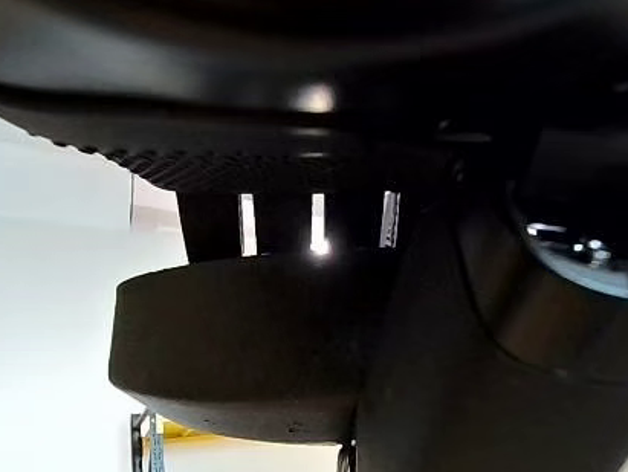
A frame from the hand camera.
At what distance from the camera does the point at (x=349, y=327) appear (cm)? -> 8.7cm.
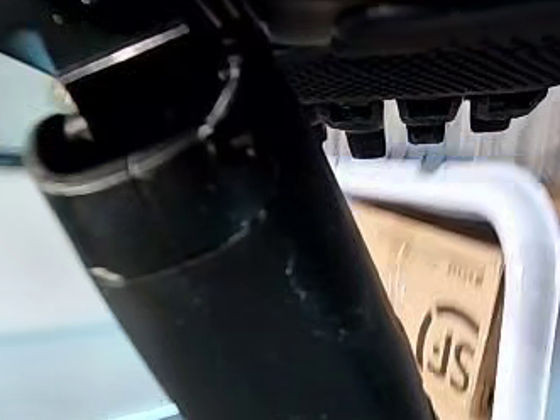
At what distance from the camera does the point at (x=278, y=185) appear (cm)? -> 6.0cm.
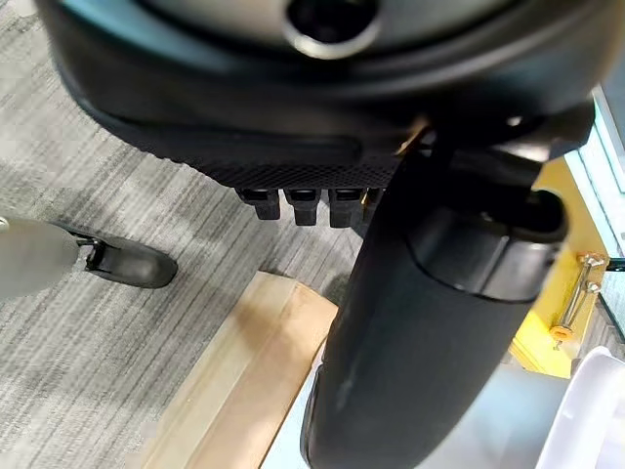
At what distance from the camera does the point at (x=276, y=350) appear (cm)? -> 40.6cm.
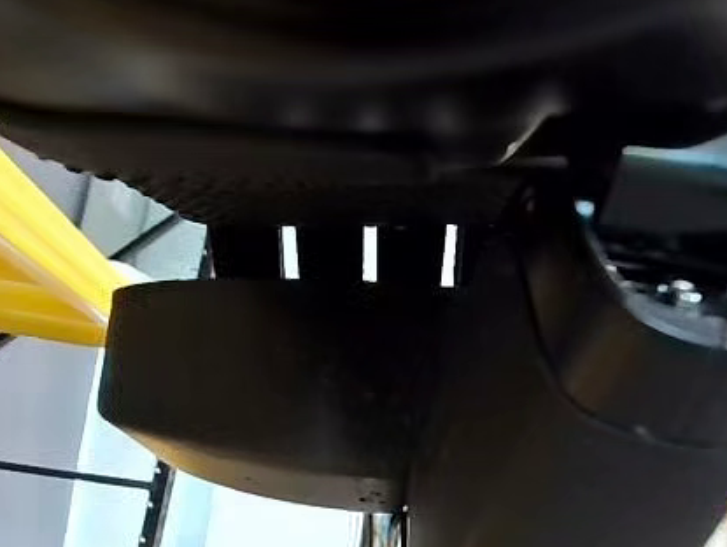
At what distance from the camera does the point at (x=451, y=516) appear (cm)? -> 7.3cm.
